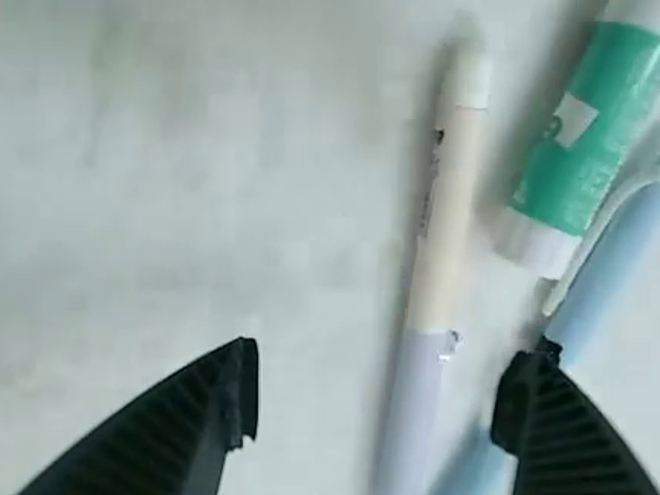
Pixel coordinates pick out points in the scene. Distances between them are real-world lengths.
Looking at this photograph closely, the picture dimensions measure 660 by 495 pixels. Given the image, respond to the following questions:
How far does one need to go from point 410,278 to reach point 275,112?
58 millimetres

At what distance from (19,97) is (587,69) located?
0.14 m

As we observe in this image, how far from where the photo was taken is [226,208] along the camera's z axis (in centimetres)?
18.0

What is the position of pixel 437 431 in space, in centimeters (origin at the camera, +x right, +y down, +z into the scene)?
(3.2, 5.5, 20.6)

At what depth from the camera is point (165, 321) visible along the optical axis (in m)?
0.19

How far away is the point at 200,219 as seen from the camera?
18.0 centimetres

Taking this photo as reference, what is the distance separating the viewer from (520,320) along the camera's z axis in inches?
7.77

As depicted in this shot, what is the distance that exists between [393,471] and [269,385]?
4.6cm

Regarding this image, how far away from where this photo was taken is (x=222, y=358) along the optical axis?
12.6 centimetres

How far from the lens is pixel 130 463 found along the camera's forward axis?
9.7 cm

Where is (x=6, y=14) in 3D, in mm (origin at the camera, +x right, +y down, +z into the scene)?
(-76, -55, 161)

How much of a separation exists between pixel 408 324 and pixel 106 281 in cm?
8.4

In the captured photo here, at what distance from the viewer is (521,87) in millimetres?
178

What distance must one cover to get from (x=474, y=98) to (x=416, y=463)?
0.349ft

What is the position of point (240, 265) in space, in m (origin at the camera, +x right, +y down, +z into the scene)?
(-0.024, 0.005, 0.185)

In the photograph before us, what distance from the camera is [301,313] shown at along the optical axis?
0.626 ft

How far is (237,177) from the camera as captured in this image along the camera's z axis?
0.18m

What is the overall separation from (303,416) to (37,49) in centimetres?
12.1
